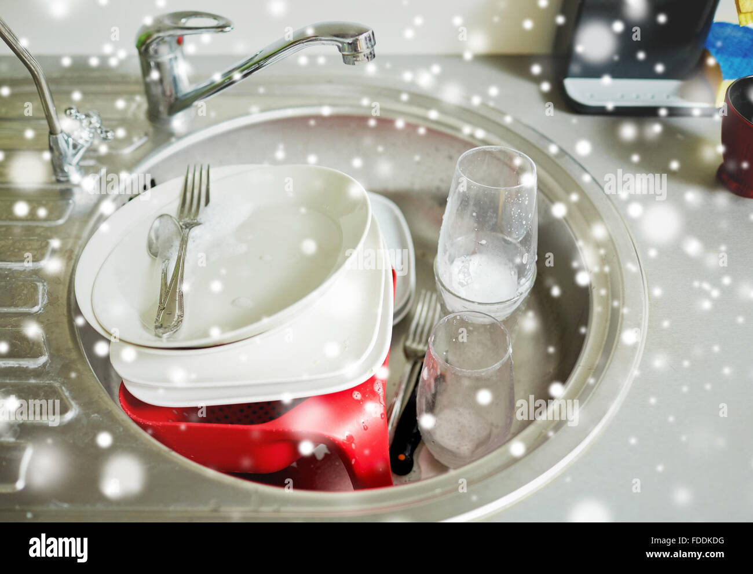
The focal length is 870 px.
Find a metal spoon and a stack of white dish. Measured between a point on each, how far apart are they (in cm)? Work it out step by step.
Metal spoon: at (157, 240), depth ≈ 64.9 cm
Stack of white dish: at (246, 289), depth ≈ 64.3 cm
Difference in the image plane ≈ 7.7 cm
Depth difference = 64.9 - 64.3 = 0.6 cm
Distance = sqrt(difference in the image plane^2 + depth difference^2) = sqrt(7.7^2 + 0.6^2) = 7.7 cm
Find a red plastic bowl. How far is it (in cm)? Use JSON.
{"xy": [279, 431], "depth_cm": 60.1}
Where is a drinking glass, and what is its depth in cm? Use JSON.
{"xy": [489, 233], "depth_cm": 70.9}
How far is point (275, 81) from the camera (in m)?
0.860
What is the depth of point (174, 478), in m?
0.569
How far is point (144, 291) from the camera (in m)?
0.621
